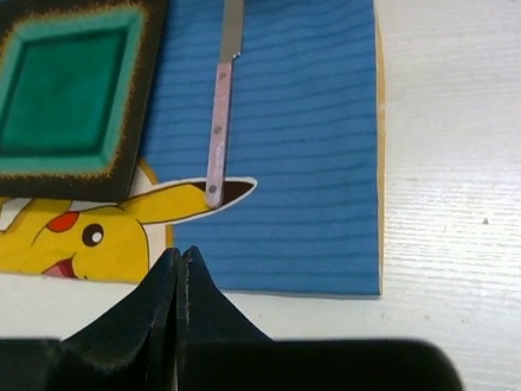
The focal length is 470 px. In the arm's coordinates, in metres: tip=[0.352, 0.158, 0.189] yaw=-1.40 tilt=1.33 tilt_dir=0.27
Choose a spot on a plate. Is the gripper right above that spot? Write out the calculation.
Plate: pixel (60, 83)
Where the gripper would land: (293, 332)
Gap right in the image ≈ -0.182 m
Gap up in the image ≈ 0.226 m
Image right, in the arm's axes = (cos(yaw), sin(yaw)) = (cos(-1.40), sin(-1.40)) = (0.170, -0.985)
Image up, in the arm's axes = (-sin(yaw), cos(yaw)) = (0.985, 0.170)
Move = gap right × image right + gap up × image up = -0.182 × (0.170, -0.985) + 0.226 × (0.985, 0.170) = (0.192, 0.218) m
New position = tip + move = (0.352, 0.158) + (0.192, 0.218) = (0.544, 0.376) m
Length of the move = √(0.192² + 0.218²) = 0.290 m
Lined up (within 0.02 m)? 0.290 ≥ 0.02, so no
